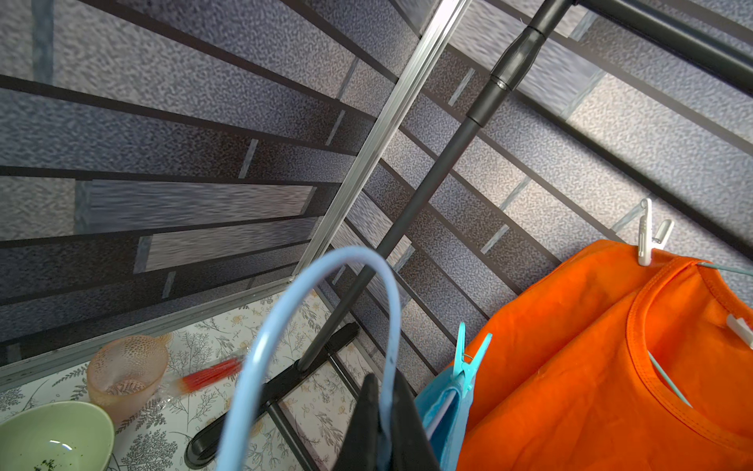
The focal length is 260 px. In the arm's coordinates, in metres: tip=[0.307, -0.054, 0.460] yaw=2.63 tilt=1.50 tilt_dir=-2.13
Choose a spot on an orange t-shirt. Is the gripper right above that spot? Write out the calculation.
Orange t-shirt: pixel (576, 406)
Going straight down, the gripper lands at: (380, 383)
Offset right in the picture ≈ 0.313 m
Offset up in the picture ≈ 0.107 m (measured parallel to the ground, though from here the point appears below the landing spot)
Picture right, in the arm's axes = (cos(yaw), sin(yaw)) = (cos(2.63), sin(2.63)) = (-0.872, 0.490)
Picture up, in the arm's axes = (-sin(yaw), cos(yaw)) = (-0.490, -0.872)
Move = offset right × picture right + offset up × picture up = 0.313 × (-0.872, 0.490) + 0.107 × (-0.490, -0.872) = (-0.325, 0.060) m
Target = tip + move = (0.307, -0.054) + (-0.325, 0.060) = (-0.018, 0.006) m
Distance to move = √((-0.325)² + 0.060²) = 0.330 m
Lined up (within 0.02 m)? 0.330 ≥ 0.02, so no
